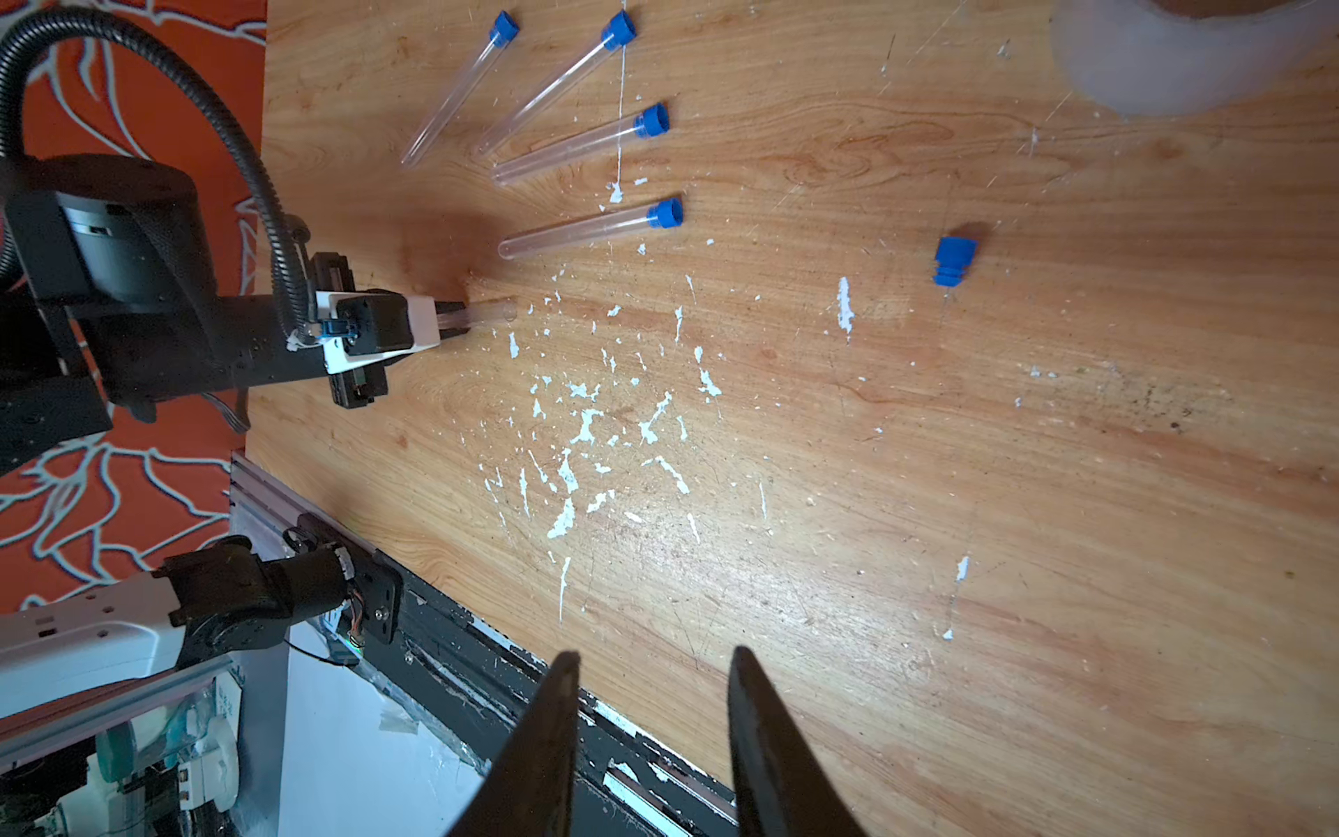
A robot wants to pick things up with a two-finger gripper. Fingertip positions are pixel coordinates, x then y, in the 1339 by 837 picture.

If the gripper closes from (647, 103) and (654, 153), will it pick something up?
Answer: Yes

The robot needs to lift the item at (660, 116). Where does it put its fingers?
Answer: [[650, 97], [658, 156]]

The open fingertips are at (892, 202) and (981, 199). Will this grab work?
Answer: No

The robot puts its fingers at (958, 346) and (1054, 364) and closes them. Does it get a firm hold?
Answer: No

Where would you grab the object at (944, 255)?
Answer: [[908, 261], [996, 271]]

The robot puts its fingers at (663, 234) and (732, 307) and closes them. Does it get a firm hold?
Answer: No

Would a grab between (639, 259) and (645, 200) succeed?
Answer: No

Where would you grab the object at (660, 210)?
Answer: [[665, 188], [669, 248]]

